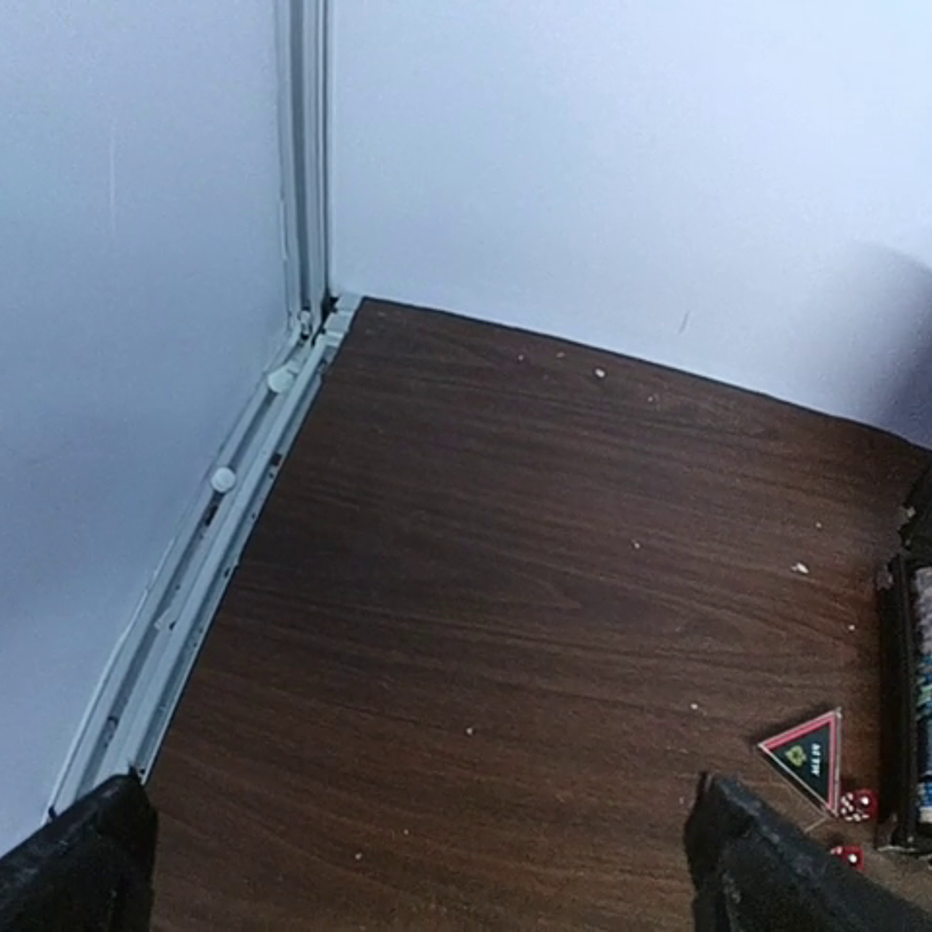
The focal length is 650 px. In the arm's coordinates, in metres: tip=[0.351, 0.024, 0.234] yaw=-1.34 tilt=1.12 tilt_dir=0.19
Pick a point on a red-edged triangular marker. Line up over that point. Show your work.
Red-edged triangular marker: at (800, 752)
Where the gripper would land: (381, 900)
Error right in the image: about 0.239 m
Error up in the image: about 0.063 m
Image right, in the arm's axes = (cos(yaw), sin(yaw)) = (cos(-1.34), sin(-1.34)) = (0.229, -0.973)
Image up, in the arm's axes = (-sin(yaw), cos(yaw)) = (0.973, 0.229)
Move = error right * image right + error up * image up = 0.239 * (0.229, -0.973) + 0.063 * (0.973, 0.229) = (0.116, -0.218) m
Target = tip + move = (0.351, 0.024) + (0.116, -0.218) = (0.467, -0.194) m
Distance to move = sqrt(0.116^2 + (-0.218)^2) = 0.247 m
Lined up before the move (within 0.02 m)? 0.247 >= 0.02, so no
